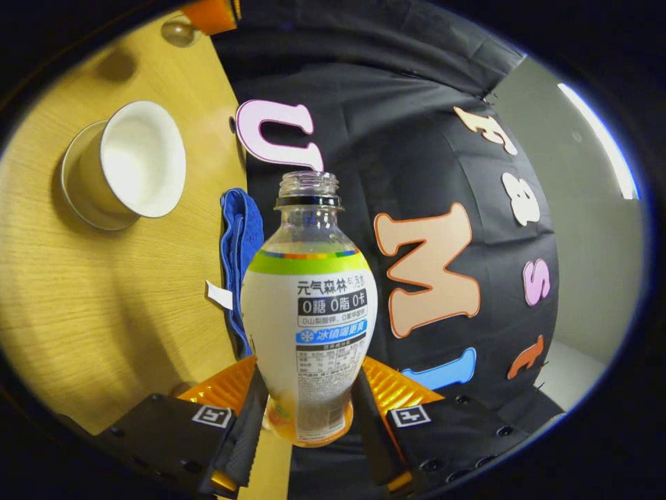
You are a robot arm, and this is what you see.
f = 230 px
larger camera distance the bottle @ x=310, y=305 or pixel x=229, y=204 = pixel x=229, y=204
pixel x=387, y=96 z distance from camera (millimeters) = 768
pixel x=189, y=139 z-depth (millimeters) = 305
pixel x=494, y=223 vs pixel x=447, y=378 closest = pixel x=447, y=378
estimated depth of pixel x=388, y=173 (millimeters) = 699
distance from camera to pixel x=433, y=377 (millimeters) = 570
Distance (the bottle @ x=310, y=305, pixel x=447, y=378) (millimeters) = 790
